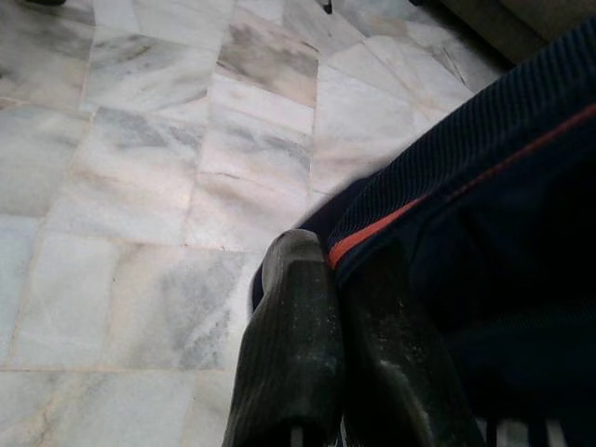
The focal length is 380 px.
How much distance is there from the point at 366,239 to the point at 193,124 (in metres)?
0.978

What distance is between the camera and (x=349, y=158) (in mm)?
1043

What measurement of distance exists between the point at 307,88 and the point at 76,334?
88.2cm

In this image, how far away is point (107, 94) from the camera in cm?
94.6

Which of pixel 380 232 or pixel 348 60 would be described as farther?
pixel 348 60

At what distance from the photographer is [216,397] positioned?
0.683 m

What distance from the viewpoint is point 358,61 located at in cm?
129.0

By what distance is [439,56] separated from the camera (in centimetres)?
144.0

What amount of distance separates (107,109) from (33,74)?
0.207 metres

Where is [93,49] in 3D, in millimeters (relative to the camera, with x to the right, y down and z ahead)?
(-573, -472, 1012)

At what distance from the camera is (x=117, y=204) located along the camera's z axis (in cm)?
80.3

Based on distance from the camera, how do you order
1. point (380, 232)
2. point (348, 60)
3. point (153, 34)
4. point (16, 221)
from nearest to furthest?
point (380, 232)
point (16, 221)
point (153, 34)
point (348, 60)

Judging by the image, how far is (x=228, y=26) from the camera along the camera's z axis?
3.980 feet

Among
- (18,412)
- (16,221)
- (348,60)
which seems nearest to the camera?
(18,412)

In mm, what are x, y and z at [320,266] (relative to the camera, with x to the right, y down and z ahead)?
(3, 8, 67)

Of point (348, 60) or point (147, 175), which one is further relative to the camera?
point (348, 60)

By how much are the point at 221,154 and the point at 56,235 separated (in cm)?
39.9

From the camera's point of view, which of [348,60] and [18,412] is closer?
[18,412]

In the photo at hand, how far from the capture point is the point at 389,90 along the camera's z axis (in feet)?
4.099

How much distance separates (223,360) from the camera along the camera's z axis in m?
0.714

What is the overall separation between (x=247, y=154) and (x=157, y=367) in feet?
1.748

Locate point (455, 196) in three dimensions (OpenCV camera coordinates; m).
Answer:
(0.025, -0.005, 0.063)

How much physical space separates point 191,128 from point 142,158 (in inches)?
5.89
